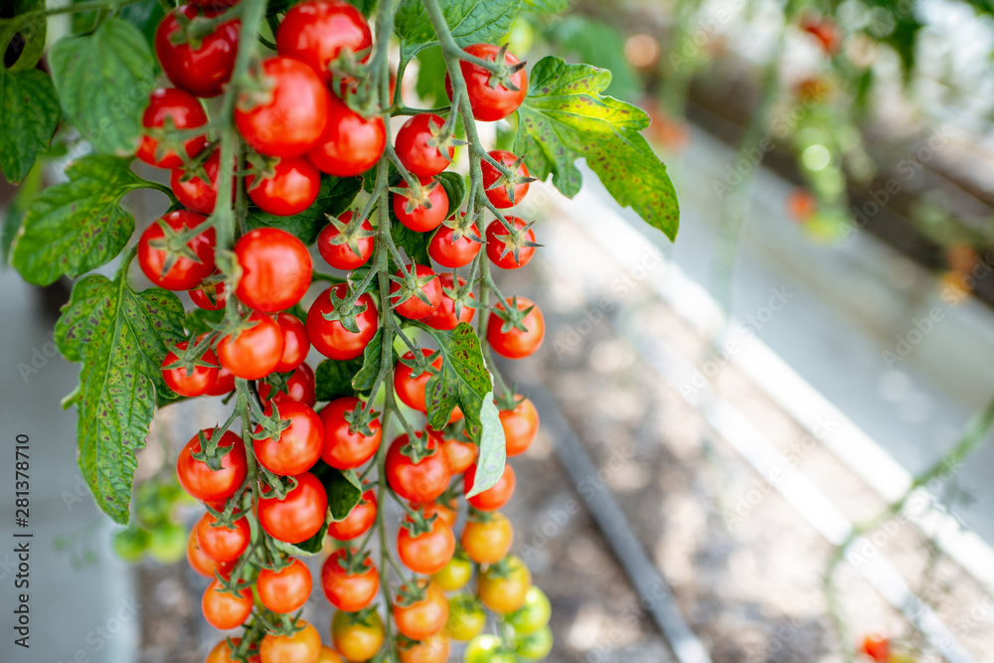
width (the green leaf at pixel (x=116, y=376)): 32 millimeters
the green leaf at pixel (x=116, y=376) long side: 75 millimeters
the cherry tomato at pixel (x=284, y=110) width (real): 25 millimeters
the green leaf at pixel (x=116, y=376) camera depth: 275 millimeters
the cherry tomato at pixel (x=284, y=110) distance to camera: 218 millimeters
